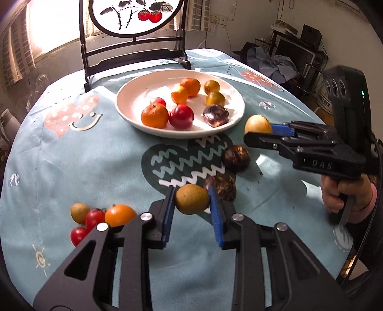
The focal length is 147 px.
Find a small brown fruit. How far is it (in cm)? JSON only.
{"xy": [191, 199], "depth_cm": 10.3}
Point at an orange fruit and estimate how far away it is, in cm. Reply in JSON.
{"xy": [118, 214], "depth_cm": 12.0}
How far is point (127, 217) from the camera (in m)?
0.12
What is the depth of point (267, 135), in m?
0.14
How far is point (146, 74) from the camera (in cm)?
31.9
